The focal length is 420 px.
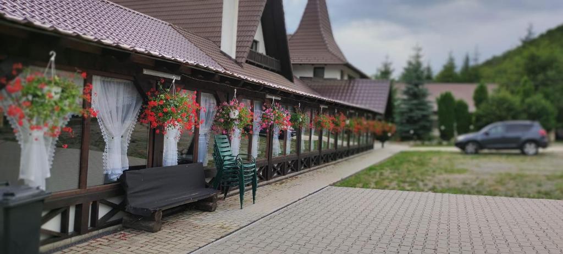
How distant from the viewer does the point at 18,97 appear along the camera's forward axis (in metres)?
4.14

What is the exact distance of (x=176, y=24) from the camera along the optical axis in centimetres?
1332

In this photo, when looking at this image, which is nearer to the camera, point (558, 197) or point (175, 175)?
point (175, 175)

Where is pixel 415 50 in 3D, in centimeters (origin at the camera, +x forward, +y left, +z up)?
(3806, -1221, 697)

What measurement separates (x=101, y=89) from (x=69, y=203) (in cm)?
154

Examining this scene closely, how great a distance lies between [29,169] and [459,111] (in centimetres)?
3902

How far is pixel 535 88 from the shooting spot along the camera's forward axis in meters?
54.4

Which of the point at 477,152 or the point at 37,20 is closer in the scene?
the point at 37,20

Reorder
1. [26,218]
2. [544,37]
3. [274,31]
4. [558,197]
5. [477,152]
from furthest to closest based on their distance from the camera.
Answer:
[544,37] > [477,152] > [274,31] > [558,197] > [26,218]

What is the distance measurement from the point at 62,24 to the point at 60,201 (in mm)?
2543

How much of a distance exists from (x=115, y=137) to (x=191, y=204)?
6.52 ft

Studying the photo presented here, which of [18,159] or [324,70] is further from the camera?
[324,70]

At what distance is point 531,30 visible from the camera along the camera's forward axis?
78375 millimetres

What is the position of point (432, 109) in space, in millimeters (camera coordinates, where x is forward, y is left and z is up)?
(35750, -12924, 1507)

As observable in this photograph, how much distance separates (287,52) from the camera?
15.5 meters

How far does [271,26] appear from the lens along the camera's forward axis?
49.9ft

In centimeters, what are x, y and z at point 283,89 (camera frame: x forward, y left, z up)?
(978, -6, 88)

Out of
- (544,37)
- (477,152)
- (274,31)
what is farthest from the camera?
(544,37)

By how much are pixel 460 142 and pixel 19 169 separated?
76.6ft

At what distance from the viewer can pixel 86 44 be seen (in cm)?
502

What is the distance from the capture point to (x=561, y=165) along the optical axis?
1789 cm

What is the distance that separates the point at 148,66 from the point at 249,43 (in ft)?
23.4

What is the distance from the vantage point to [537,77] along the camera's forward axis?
2138 inches
